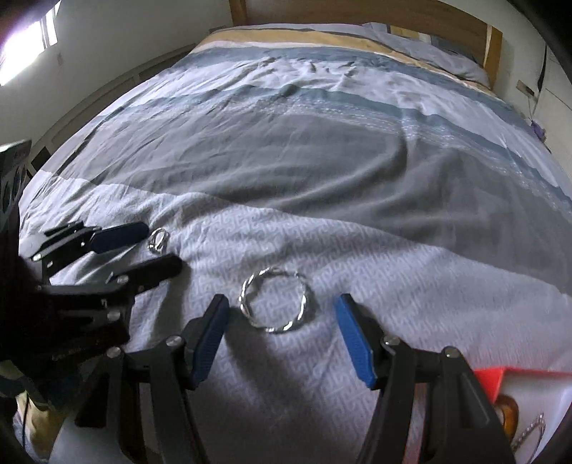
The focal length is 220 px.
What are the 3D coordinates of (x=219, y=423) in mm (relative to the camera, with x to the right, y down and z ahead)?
(-33, 97, 82)

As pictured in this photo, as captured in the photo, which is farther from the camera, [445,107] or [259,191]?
[445,107]

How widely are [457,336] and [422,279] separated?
0.149 ft

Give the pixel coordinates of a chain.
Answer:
(528, 433)

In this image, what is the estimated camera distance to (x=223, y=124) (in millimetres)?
232

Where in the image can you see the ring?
(157, 241)

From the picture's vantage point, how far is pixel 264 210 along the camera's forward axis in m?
0.153

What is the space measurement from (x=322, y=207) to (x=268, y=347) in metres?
0.099

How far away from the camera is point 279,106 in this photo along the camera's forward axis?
0.250 meters

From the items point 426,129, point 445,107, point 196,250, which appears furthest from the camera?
point 445,107

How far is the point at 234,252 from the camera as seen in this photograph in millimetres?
137

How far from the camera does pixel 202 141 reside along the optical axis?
215 millimetres

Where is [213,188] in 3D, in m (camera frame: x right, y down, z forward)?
(-0.056, -0.041, 0.167)

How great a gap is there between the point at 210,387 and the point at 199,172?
17.1cm

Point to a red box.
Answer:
(497, 384)

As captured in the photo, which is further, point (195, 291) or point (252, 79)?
point (252, 79)

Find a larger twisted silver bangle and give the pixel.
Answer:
(275, 302)

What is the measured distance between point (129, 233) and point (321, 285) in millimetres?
148

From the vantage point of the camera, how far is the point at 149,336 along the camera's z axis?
4.27 inches

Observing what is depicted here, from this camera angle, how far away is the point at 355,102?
25.7 centimetres

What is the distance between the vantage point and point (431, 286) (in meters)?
0.112
